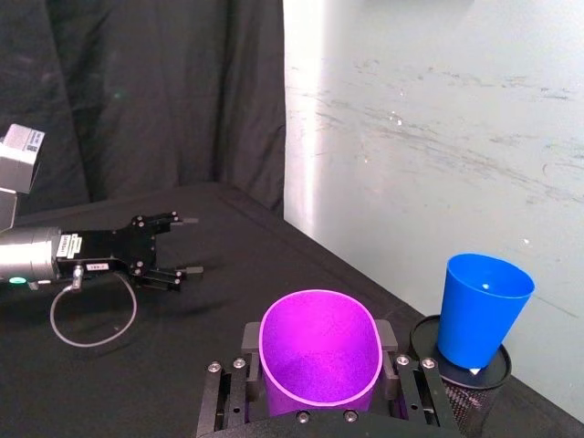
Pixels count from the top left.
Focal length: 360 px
> Give me the range from the camera to pixel 152,261.
a. 86 centimeters b. 40 centimeters c. 18 centimeters
b
> Measure how far pixel 234,342 and pixel 40,267 are from each other.
a. 5 centimeters b. 13 centimeters c. 8 centimeters d. 23 centimeters
d
> distance camera pixel 93,233
a. 59 centimeters b. 40 centimeters
b
> I want to know how far pixel 101,386 is from the camera.
a. 60 centimeters b. 37 centimeters
b
> Estimate the camera's range to pixel 475,152.
a. 43 centimeters b. 66 centimeters c. 100 centimeters d. 29 centimeters
b
> In this picture, how far from the camera is pixel 40,267?
a. 36 centimeters b. 22 centimeters
a
> Given 34 centimeters, is pixel 234,342 nearer the camera than that?
a. Yes b. No
b
